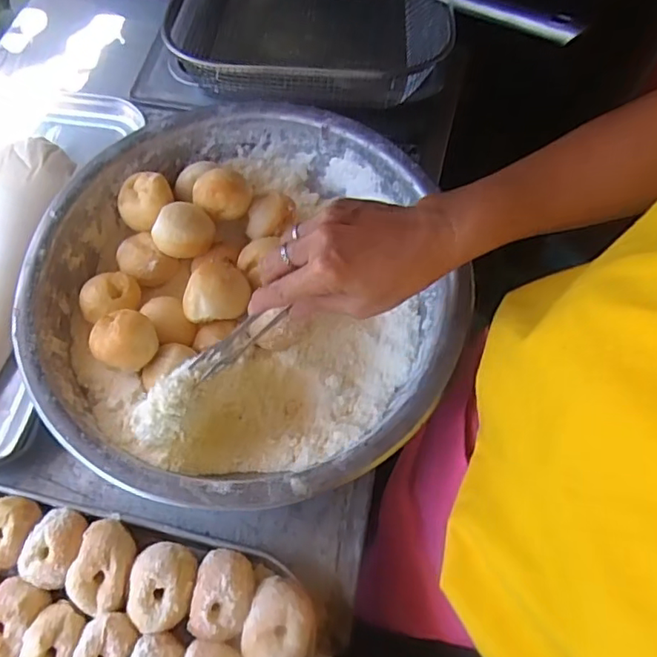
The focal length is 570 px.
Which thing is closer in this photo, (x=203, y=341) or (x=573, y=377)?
(x=573, y=377)

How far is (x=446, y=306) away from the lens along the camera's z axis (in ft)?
1.387

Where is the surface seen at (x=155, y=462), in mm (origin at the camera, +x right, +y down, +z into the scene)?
(-121, 90, 384)

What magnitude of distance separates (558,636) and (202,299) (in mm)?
290

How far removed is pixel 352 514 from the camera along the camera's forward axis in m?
0.436

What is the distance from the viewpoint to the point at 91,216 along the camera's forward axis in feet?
1.520

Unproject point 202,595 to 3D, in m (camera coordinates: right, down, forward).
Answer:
(-0.084, 0.168, 0.369)

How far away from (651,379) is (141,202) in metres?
0.379

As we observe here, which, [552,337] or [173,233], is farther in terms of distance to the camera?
[173,233]

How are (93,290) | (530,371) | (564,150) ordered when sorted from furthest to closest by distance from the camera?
1. (93,290)
2. (564,150)
3. (530,371)

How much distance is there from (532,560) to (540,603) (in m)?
0.017

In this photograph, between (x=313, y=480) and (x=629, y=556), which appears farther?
(x=313, y=480)

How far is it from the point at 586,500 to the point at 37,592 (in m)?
0.343

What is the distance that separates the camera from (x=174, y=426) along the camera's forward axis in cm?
37.4

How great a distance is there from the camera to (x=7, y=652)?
14.19 inches

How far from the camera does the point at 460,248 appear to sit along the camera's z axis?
0.349 m

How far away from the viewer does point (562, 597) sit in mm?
267

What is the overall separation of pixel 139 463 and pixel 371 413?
0.168m

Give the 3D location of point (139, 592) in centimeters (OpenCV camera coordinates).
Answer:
(-12.4, 16.7, 36.4)

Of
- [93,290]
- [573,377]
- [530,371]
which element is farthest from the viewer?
[93,290]

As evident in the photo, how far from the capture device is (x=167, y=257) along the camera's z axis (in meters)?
0.460

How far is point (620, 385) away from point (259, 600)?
0.249 metres

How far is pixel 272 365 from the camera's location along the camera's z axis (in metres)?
0.462
